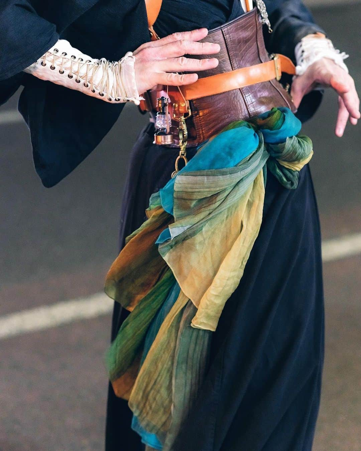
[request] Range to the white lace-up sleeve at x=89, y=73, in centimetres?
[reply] 153.2 centimetres
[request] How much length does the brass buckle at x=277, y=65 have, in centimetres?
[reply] 5.4 centimetres
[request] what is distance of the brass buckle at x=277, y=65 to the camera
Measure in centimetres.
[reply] 168.4 centimetres
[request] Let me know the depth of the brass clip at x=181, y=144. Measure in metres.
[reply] 1.595 metres
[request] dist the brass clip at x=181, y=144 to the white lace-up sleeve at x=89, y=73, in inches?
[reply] 8.4 inches
